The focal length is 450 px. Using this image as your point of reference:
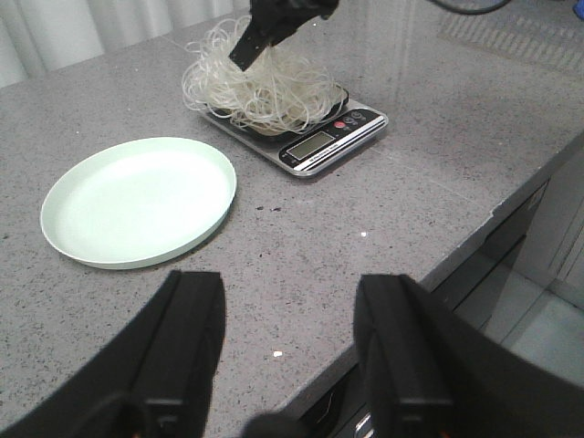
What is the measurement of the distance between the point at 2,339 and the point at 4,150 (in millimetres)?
287

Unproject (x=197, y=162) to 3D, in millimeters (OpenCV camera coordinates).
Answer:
(-103, -39, 485)

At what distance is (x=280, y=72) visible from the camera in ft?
1.538

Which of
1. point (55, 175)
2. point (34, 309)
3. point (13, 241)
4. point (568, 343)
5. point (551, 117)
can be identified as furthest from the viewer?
point (568, 343)

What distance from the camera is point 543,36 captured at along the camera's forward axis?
71.2 centimetres

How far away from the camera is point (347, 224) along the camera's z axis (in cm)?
41.9

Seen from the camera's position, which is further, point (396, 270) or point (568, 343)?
point (568, 343)

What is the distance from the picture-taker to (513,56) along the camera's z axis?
665mm

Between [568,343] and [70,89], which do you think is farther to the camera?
[568,343]

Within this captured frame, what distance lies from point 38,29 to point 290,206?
1.755ft

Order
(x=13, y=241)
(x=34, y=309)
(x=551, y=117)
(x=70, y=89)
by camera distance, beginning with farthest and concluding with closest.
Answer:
1. (x=70, y=89)
2. (x=551, y=117)
3. (x=13, y=241)
4. (x=34, y=309)

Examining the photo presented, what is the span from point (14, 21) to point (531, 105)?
29.08 inches

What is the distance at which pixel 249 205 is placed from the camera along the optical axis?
0.444 metres

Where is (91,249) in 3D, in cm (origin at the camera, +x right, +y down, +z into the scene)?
(-17.9, 4.5, 40.1)

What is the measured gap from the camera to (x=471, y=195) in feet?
1.445

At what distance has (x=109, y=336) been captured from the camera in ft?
1.123

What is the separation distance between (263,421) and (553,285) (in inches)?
50.85

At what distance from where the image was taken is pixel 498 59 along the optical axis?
2.163 feet

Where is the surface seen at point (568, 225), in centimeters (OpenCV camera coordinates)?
(69.9, 6.9, 114.3)

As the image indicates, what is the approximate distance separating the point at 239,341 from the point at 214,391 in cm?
3.9

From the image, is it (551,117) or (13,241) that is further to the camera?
(551,117)

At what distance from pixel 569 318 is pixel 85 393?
4.993ft

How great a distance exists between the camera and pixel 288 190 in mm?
460
